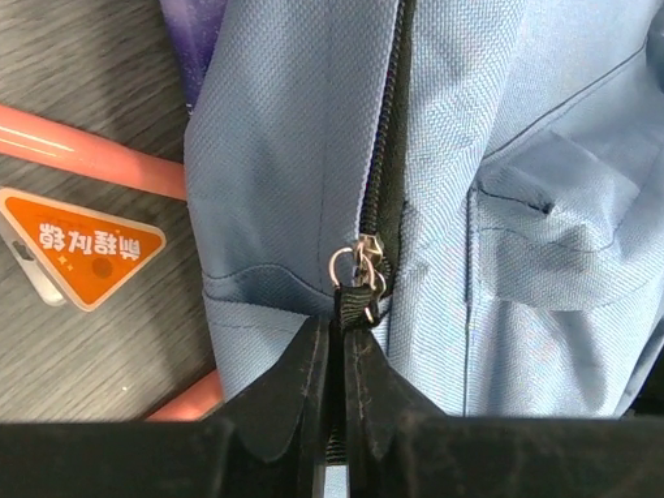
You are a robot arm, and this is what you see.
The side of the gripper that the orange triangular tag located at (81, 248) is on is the left.
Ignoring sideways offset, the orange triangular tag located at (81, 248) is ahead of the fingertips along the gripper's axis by 0.020 m.
